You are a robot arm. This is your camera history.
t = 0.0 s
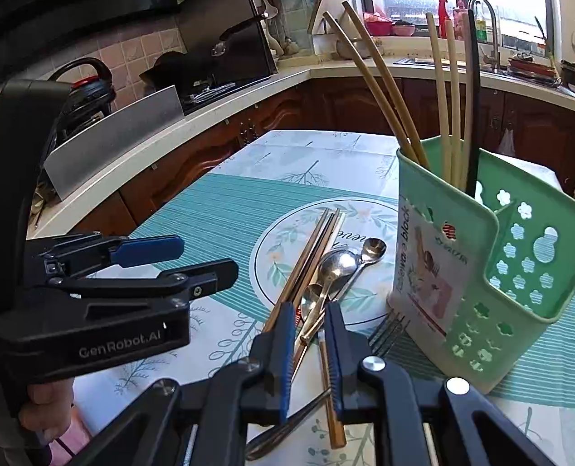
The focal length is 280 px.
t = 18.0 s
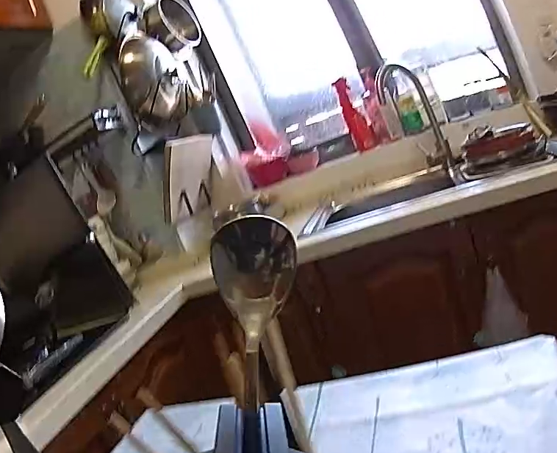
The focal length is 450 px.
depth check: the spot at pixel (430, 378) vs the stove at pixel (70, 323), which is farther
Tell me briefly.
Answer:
Farther: the stove at pixel (70, 323)
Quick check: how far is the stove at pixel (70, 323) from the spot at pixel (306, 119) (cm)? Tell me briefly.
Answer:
My estimate is 108.6 centimetres.
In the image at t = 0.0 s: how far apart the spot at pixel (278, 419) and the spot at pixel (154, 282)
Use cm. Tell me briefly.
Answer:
Somewhere around 7.8 centimetres.
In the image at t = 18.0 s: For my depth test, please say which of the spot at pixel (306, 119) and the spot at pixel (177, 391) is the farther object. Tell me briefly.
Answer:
The spot at pixel (306, 119) is more distant.
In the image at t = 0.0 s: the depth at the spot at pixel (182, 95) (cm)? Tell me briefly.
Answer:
Somewhere near 74.9 centimetres.
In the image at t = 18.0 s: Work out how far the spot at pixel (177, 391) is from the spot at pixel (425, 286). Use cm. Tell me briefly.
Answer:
The distance is about 59.2 centimetres.
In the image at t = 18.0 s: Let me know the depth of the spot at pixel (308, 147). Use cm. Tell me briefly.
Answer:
About 155.8 centimetres from the camera.
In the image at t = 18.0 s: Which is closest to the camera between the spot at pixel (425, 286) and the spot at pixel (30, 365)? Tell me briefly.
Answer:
Should be the spot at pixel (30, 365).
